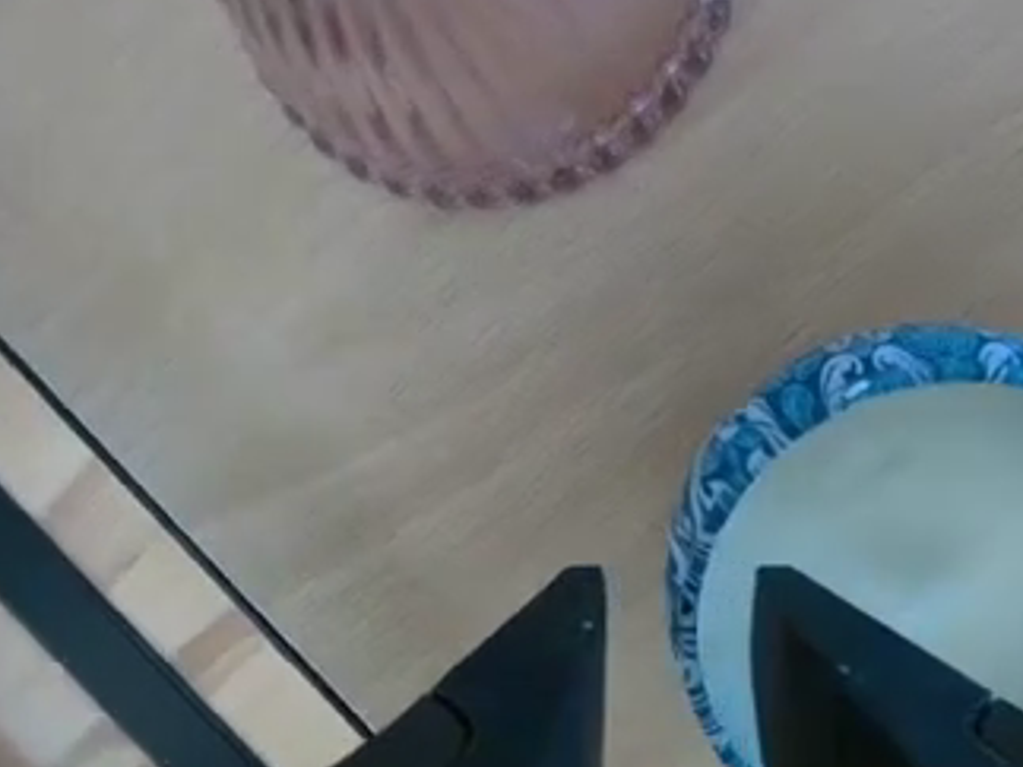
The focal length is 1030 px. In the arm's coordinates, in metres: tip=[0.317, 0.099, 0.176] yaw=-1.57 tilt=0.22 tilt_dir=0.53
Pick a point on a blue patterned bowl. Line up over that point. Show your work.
Blue patterned bowl: pixel (875, 362)
Where the gripper would land: (675, 603)
Offset right in the image ≈ 0.021 m
Offset up in the image ≈ 0.026 m
Image right, in the arm's axes = (cos(yaw), sin(yaw)) = (cos(-1.57), sin(-1.57)) = (0.001, -1.000)
Image up, in the arm's axes = (-sin(yaw), cos(yaw)) = (1.000, 0.001)
Move = offset right × image right + offset up × image up = 0.021 × (0.001, -1.000) + 0.026 × (1.000, 0.001) = (0.026, -0.021) m
Goal = tip + move = (0.317, 0.099) + (0.026, -0.021) = (0.343, 0.078) m
Length of the move = √(0.026² + (-0.021)²) = 0.033 m
Already lined up (within 0.02 m)? 0.033 ≥ 0.02, so no
